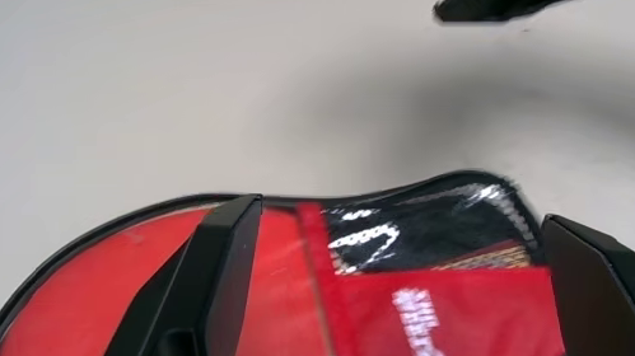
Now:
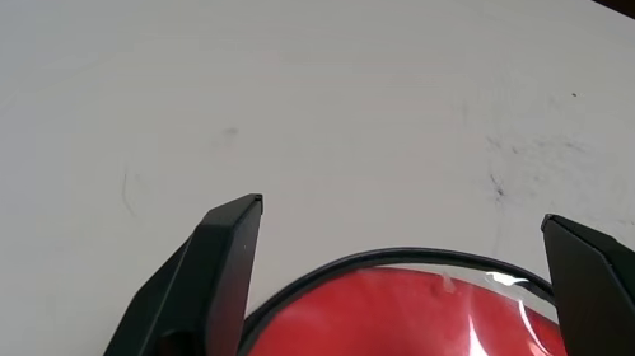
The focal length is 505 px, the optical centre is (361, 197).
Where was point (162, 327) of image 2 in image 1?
on the gripper
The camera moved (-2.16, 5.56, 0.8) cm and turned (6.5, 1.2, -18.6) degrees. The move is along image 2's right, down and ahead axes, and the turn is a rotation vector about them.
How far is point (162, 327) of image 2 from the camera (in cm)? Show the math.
Match in image 1: it moves with the camera, so can't triangulate
Estimated depth ≈ 7.7 cm
